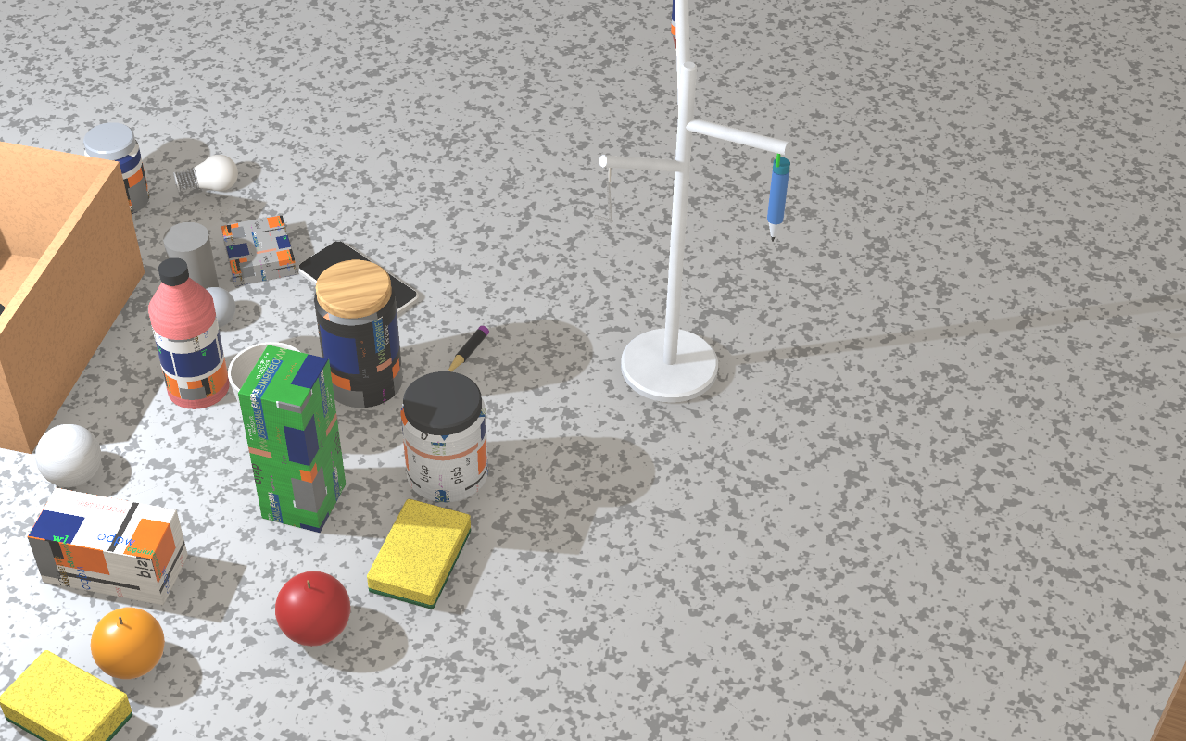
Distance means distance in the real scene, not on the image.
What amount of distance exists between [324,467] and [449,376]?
0.520 feet

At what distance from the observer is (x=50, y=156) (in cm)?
195.6

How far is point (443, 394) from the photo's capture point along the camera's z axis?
177.4 centimetres

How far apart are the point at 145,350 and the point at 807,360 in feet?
2.493

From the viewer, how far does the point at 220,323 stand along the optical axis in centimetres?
198.8

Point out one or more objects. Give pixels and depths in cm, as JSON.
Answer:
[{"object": "box", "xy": [258, 250], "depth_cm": 206.1}, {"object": "marker", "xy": [469, 347], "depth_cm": 197.4}]

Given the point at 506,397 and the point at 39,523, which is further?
the point at 506,397

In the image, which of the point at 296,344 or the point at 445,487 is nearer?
the point at 445,487

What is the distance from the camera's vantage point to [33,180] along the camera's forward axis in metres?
1.987

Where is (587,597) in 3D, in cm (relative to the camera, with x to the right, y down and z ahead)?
(-0.5, 23.0, 174.4)

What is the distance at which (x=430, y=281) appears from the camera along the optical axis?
2070 mm

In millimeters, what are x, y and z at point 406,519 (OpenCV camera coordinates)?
(-192, 153, 1779)

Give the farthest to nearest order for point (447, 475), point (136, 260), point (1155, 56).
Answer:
1. point (1155, 56)
2. point (136, 260)
3. point (447, 475)

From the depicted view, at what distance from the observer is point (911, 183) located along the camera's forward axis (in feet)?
7.251

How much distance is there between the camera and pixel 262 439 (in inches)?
67.46

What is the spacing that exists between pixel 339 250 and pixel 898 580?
78.8 centimetres

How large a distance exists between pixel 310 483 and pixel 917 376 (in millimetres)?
702

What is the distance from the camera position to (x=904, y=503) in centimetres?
183.7
